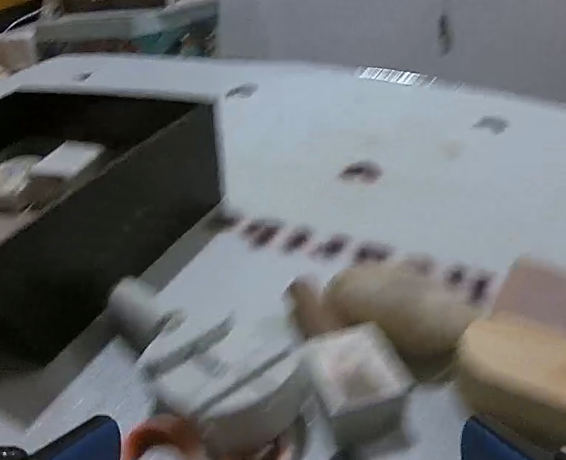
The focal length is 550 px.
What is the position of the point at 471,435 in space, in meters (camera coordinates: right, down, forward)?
(0.042, 0.045, 0.112)

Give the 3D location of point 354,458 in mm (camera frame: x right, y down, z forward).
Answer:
(27, 85, 190)

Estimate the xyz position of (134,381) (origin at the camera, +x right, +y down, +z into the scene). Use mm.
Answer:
(-65, 65, 227)

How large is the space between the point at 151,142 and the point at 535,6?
3.159ft

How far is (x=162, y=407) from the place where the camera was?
20.6 cm

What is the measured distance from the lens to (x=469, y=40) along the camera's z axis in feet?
3.419

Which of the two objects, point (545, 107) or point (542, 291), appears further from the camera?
point (545, 107)

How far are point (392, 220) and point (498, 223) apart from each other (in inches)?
2.72

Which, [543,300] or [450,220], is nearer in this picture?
[543,300]

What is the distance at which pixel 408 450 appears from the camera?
0.192m

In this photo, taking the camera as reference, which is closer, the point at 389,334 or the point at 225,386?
the point at 225,386

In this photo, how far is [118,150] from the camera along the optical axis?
1.260ft

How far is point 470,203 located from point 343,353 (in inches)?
7.35

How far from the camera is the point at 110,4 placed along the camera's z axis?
111.4cm

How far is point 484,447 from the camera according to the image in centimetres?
10.5

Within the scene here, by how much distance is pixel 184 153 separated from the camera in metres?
0.309

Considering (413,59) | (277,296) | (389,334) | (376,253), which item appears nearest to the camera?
(389,334)

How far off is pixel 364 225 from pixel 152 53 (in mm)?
918

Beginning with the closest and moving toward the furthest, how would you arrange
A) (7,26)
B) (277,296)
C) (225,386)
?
(225,386) < (277,296) < (7,26)

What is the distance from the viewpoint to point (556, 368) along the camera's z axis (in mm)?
191

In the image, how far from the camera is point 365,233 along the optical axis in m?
0.324

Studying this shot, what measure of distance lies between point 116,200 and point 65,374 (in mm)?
88

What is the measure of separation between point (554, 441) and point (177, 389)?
5.88 inches
